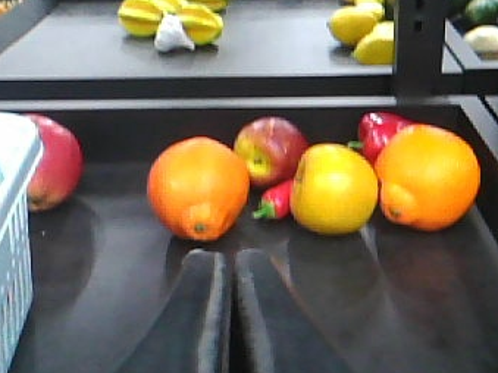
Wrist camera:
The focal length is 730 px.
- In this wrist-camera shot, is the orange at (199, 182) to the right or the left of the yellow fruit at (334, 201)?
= left
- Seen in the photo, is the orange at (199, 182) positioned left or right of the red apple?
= right
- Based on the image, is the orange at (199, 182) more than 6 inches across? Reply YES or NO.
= NO
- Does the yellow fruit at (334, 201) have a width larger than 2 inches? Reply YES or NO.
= YES
